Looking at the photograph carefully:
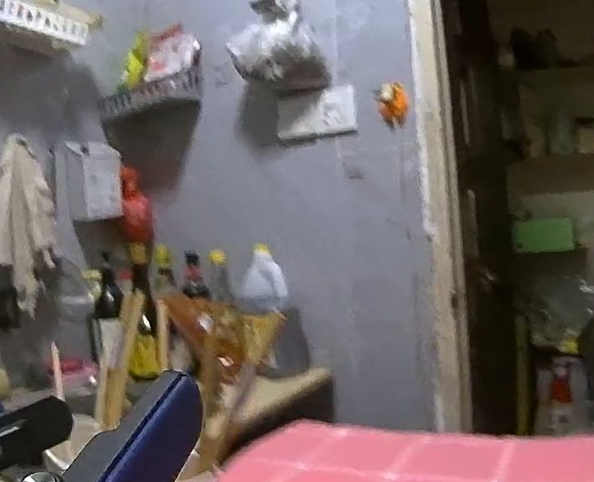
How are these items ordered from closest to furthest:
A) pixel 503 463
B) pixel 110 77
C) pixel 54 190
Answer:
pixel 503 463, pixel 54 190, pixel 110 77

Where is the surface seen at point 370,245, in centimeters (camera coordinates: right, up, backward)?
(13.9, -0.9, -97.2)

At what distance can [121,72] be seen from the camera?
4.098 feet

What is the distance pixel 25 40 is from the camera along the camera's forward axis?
93.9 centimetres

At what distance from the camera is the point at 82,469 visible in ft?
0.28

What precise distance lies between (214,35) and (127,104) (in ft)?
0.85

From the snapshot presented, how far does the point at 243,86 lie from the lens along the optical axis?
1.11 m

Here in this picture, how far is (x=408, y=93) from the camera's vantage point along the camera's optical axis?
36.53 inches

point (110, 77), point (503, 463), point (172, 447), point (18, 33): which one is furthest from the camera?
point (110, 77)

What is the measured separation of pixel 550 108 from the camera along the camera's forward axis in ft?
6.40

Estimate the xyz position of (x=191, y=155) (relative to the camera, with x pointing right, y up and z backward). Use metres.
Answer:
(-0.252, 0.195, -1.188)

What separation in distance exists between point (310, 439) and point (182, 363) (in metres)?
0.47

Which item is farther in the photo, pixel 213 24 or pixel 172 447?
pixel 213 24

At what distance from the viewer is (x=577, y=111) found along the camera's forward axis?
189.4 centimetres

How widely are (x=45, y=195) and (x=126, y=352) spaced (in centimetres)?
75.8

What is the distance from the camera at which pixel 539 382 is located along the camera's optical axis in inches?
73.87

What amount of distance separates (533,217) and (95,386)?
1.79 m

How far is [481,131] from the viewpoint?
1589 mm

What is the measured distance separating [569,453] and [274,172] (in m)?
0.79

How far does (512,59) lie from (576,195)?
2.145 feet

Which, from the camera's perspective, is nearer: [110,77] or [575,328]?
[110,77]

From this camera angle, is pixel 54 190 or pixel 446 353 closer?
pixel 446 353

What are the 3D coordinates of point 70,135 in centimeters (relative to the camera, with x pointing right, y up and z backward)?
(-54.1, 23.6, -112.0)
